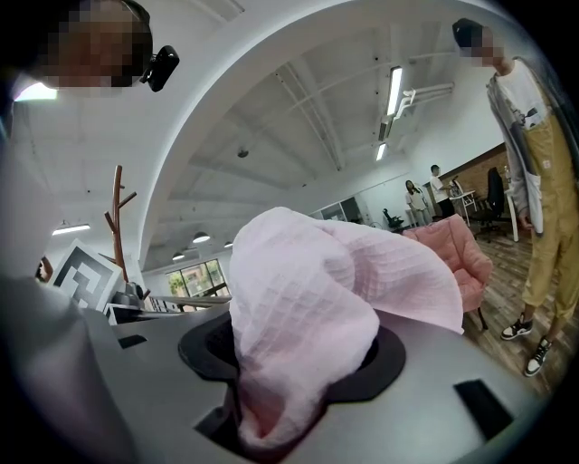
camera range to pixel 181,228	16.1 ft.
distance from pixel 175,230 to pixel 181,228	0.9 ft.
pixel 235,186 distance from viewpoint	14.7 ft.
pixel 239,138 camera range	8.4 ft.
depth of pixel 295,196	22.7 ft.
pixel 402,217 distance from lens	15.2 ft.
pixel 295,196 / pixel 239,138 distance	15.0 ft.
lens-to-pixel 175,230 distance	15.6 ft.
